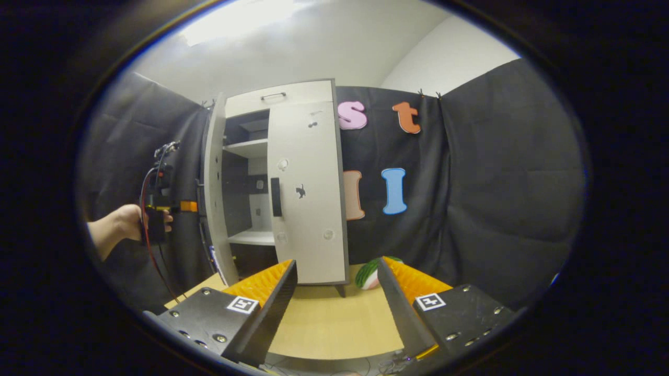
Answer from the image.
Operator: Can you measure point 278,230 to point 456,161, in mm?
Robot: About 1162 mm.
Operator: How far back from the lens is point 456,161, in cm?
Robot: About 91.0 cm.
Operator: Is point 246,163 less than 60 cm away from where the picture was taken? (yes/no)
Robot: No.
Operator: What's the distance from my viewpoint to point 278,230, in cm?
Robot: About 60.2 cm.
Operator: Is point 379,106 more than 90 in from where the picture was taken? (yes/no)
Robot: No.
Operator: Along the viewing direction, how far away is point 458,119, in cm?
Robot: About 82.2 cm.
